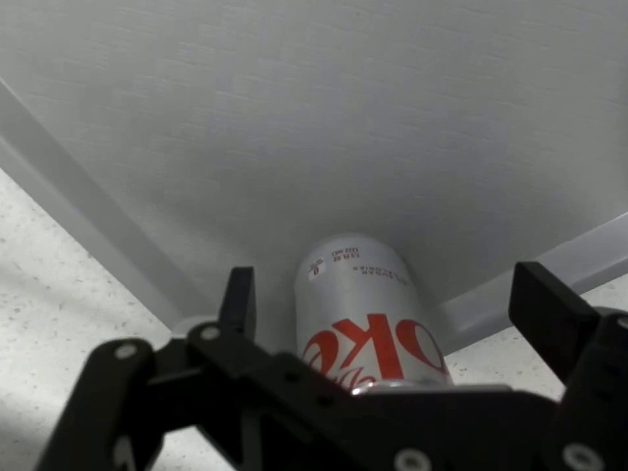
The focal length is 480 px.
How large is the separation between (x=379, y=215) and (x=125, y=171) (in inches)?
4.66

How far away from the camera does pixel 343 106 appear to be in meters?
0.202

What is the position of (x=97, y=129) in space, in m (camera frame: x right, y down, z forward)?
(-0.093, -0.046, 0.201)

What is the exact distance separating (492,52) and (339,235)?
0.335ft

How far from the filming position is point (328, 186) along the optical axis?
0.220 meters

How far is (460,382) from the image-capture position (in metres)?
0.293

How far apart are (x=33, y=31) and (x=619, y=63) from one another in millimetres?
235

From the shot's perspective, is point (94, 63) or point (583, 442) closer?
point (583, 442)

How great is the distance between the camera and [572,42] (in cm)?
19.5

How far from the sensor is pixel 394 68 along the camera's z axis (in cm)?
19.5

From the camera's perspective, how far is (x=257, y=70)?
7.58 inches

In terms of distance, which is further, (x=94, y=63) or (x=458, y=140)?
(x=458, y=140)

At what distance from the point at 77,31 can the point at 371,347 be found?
0.535 ft

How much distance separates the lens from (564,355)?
0.133m

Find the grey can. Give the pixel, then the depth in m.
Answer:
(361, 288), 0.193 m

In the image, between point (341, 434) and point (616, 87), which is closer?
point (341, 434)

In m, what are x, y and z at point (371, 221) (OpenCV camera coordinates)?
(0.028, -0.007, 0.230)

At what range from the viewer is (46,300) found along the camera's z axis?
0.247m
